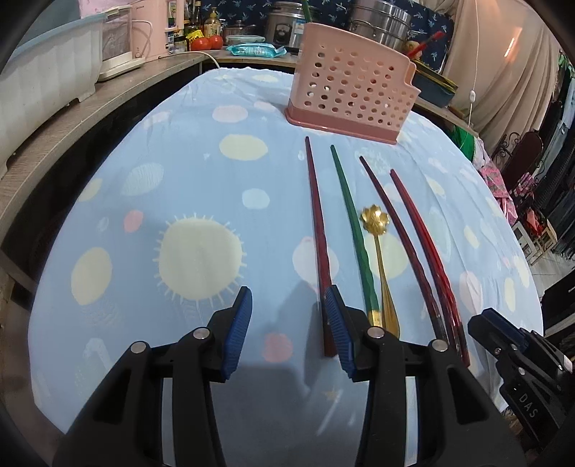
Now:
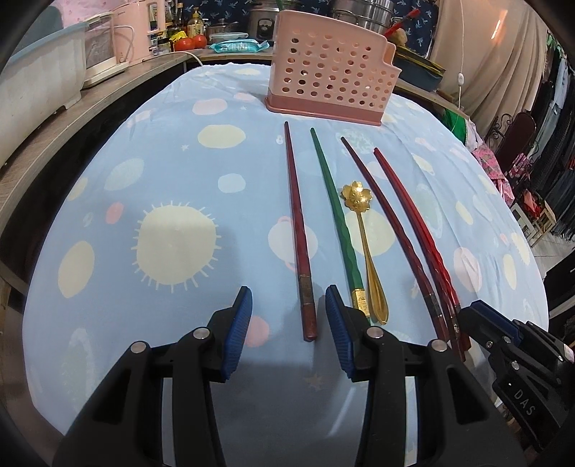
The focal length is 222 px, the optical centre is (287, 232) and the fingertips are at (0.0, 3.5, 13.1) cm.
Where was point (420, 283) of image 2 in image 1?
[428, 305]
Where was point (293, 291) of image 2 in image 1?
[314, 311]
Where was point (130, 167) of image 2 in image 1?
[148, 172]
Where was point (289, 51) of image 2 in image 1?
[314, 65]
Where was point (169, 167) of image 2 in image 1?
[190, 176]
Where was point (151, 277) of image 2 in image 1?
[174, 291]
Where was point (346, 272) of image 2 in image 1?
[364, 295]
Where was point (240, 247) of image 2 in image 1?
[265, 266]
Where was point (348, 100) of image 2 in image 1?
[367, 118]
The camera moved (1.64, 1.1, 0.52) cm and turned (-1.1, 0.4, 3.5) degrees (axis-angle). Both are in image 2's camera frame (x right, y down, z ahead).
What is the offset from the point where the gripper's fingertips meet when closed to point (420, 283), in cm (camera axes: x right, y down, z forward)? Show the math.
Same point in image 1: (428, 305)
Lens distortion: too large to triangulate
Estimated depth ~ 14.2 cm
Right of the camera ~ 10.0 cm
Down from the camera ~ 3.8 cm
From the fingertips = (right, down, depth) - fingertips = (10.0, 3.8, 14.2) - (0.0, 3.5, 13.1) = (10.0, 0.3, 1.1) cm
Would the fingertips close on that exact spot? no
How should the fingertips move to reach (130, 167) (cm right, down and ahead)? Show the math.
Same point in image 1: (148, 172)
Lens distortion: too large to triangulate
Estimated depth ~ 17.4 cm
Right of the camera ~ -15.9 cm
Down from the camera ~ -6.6 cm
From the fingertips = (right, down, depth) - fingertips = (-15.9, -6.6, 17.4) - (0.0, 3.5, 13.1) = (-15.9, -10.1, 4.3) cm
Would the fingertips close on that exact spot? no
